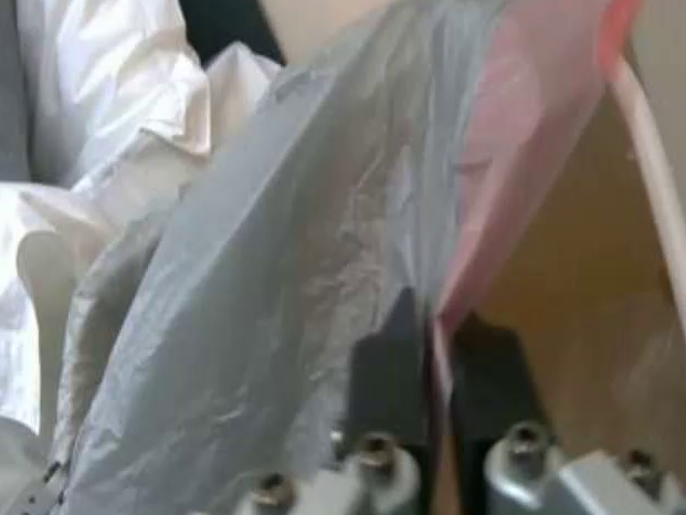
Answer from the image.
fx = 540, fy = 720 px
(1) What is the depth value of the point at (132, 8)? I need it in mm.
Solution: 731 mm.
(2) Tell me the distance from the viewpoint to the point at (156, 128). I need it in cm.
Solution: 69.1 cm.
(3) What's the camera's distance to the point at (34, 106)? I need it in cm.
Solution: 74.9 cm.
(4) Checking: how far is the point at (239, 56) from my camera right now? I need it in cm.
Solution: 82.4 cm.
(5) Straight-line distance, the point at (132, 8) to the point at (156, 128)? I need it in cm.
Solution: 13.9 cm.
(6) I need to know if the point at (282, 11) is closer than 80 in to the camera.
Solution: Yes.
